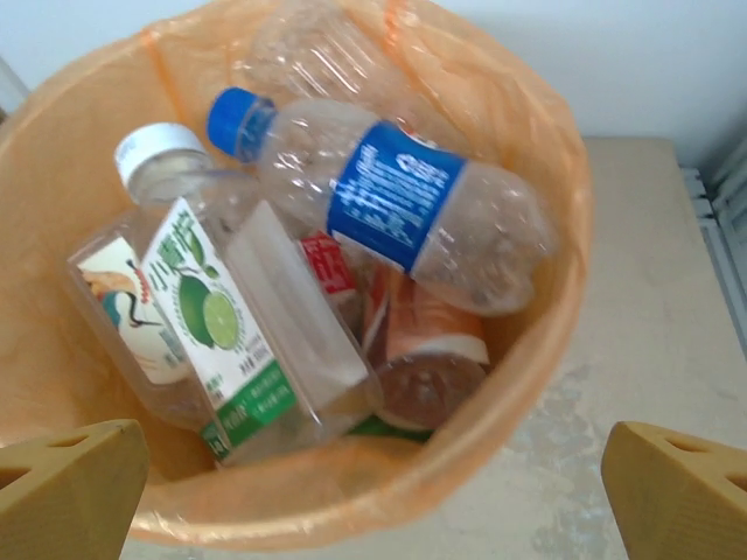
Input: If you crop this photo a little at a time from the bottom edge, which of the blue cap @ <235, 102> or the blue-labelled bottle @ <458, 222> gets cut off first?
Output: the blue-labelled bottle
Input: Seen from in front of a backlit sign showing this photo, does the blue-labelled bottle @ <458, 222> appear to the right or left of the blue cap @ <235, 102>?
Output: right
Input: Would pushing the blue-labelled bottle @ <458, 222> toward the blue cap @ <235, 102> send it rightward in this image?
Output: no
